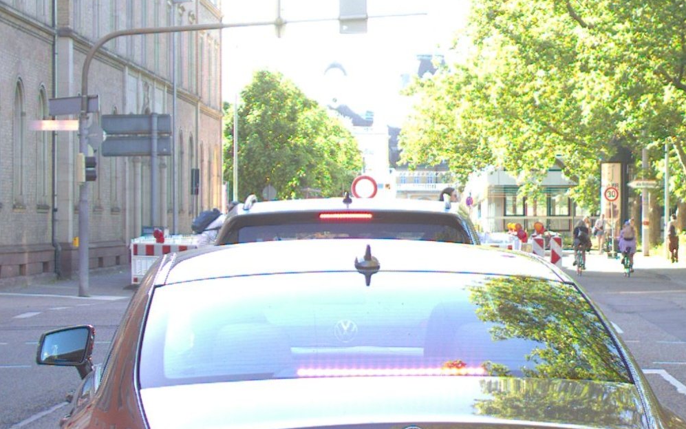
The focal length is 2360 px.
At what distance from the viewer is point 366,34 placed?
47898 millimetres

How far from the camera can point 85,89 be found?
187ft

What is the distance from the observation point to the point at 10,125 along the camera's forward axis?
1975 inches

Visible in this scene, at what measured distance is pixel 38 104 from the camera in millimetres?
53168

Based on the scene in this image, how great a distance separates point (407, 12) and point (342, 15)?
52.3 inches

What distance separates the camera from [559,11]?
7164 cm

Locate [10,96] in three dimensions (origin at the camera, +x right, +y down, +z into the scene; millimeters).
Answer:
(-7003, -2479, 50142)

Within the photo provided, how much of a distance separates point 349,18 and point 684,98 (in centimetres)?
2407

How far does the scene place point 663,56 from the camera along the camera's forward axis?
68.9m

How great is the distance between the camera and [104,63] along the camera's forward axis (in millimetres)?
59766

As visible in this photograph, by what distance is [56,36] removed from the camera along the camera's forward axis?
54.3 m

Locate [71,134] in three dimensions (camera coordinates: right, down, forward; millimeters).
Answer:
(-6448, -1880, 56562)

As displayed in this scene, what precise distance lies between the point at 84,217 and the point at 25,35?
7609 millimetres

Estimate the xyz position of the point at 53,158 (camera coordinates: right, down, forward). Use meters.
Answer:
(-6.61, -1.28, 54.19)

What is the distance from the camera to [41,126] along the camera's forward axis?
53250mm

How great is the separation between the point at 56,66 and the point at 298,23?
8409mm
